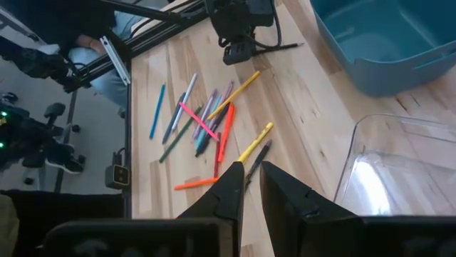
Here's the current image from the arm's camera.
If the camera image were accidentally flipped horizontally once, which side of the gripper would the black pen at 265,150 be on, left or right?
Left
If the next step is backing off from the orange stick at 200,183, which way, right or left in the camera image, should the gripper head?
Right
